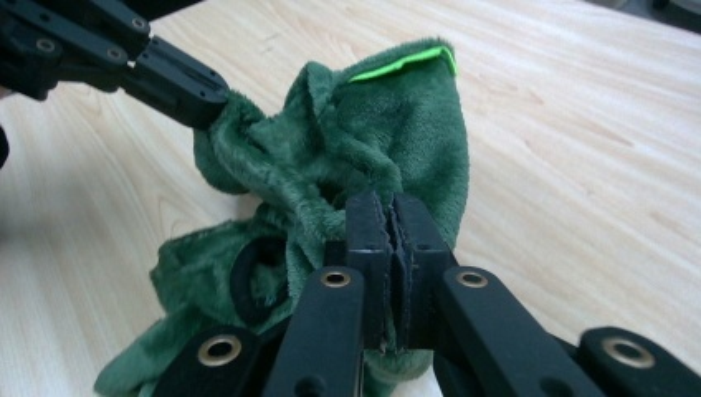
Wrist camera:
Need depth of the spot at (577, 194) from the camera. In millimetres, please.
I'd estimate 239 mm.

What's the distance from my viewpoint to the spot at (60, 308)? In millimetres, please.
Maybe 218 mm.

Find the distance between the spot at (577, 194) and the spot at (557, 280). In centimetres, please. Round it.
7 cm

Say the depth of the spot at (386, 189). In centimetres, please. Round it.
Somewhere near 13 cm.

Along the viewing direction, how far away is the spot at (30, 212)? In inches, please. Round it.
11 in, roughly.

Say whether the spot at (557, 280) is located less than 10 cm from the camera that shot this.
no

